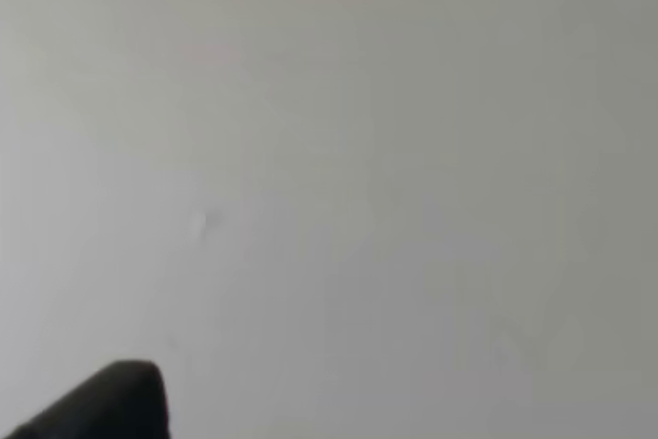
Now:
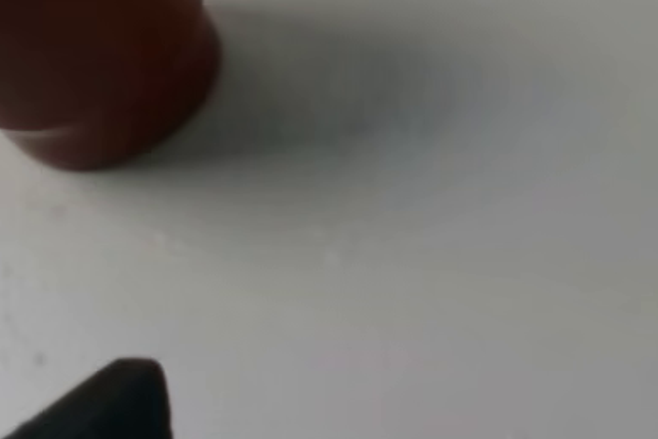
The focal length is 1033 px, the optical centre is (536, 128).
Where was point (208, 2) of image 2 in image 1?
out of view
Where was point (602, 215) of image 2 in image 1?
out of view
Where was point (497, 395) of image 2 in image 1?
[441, 5]
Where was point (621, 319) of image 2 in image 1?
out of view
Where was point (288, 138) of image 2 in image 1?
out of view
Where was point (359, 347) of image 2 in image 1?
out of view
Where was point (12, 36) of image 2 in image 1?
out of view
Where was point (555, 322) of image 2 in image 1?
out of view
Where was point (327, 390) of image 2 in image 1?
out of view
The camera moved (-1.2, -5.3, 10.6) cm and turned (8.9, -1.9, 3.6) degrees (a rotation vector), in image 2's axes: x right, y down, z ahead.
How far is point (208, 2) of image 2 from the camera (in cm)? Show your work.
Same point in image 1: out of view, so can't triangulate
Depth ≈ 35.1 cm
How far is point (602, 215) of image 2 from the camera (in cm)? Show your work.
Same point in image 1: out of view, so can't triangulate
Depth ≈ 29.1 cm
